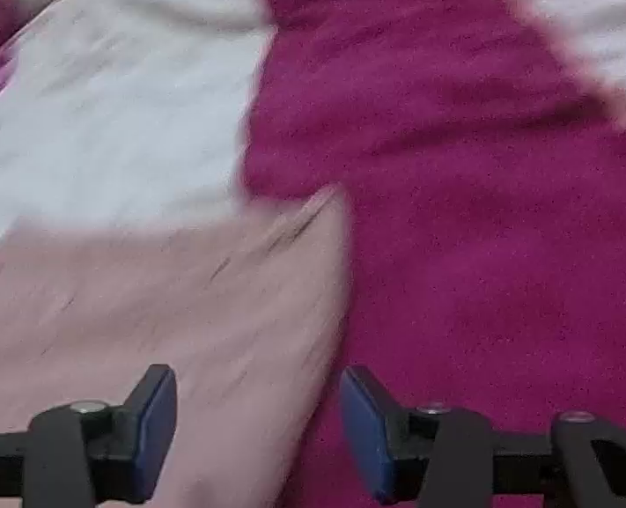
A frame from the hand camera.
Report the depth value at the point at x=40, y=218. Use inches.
Its depth is about 13.9 inches.

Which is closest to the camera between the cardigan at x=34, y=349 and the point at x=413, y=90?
The cardigan at x=34, y=349, it seems.

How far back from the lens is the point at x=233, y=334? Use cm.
Around 23.6 centimeters.

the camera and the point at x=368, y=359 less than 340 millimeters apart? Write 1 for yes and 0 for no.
1

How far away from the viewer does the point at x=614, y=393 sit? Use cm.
Approximately 18.1 centimeters.

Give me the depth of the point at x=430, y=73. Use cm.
33.2 centimeters from the camera.

